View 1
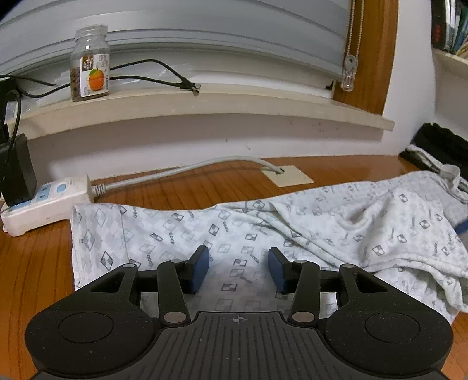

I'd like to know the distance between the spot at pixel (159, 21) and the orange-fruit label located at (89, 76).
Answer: It comes to 14.9 cm.
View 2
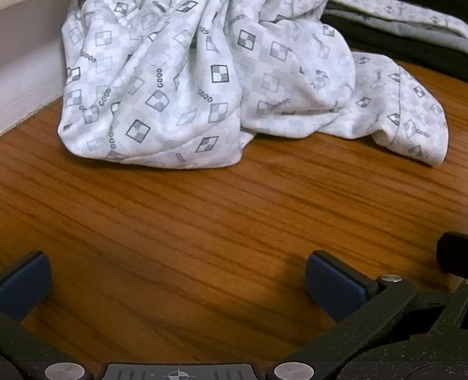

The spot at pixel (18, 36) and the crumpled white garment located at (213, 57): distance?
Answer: They're about 15.2 cm apart.
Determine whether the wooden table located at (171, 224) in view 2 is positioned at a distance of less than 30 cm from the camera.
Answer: yes
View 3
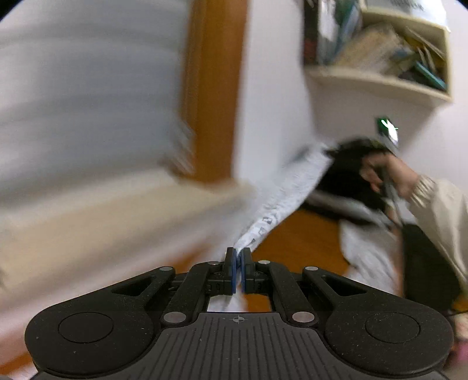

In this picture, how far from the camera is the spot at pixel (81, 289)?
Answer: Close to 23.7 cm.
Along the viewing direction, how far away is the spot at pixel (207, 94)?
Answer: Looks like 36.2 cm.
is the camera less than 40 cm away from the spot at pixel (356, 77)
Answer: no
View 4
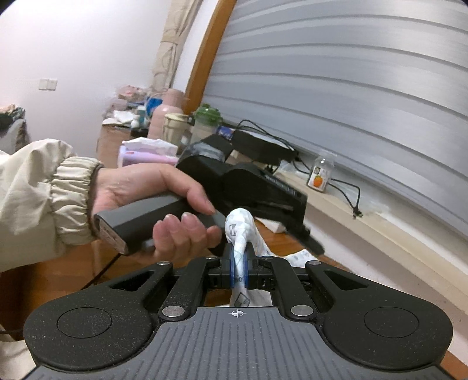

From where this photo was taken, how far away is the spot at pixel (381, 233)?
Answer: About 31.1 cm from the camera.
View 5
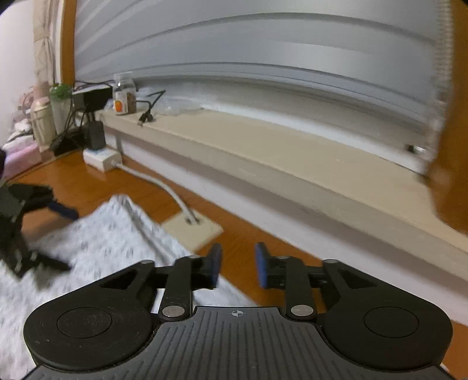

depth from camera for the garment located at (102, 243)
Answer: About 21.2 cm from the camera.
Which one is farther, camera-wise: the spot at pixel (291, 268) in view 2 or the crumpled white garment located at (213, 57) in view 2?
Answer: The crumpled white garment located at (213, 57) in view 2 is farther.
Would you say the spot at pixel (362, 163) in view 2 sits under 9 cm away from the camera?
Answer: no
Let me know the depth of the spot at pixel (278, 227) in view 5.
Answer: Depth: 26.5 cm.
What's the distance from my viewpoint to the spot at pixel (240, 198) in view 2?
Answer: The depth is 18.4 cm.
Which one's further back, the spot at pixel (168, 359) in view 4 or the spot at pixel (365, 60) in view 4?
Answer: I'd go with the spot at pixel (365, 60) in view 4.
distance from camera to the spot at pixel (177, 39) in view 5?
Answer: Approximately 31.7 cm.
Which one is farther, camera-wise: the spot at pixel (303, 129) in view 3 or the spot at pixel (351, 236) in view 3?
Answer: The more distant is the spot at pixel (303, 129) in view 3.
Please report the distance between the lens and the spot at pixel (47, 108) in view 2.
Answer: I'd say 23.1 cm.
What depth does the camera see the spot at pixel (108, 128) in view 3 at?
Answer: 28.7 cm, roughly.
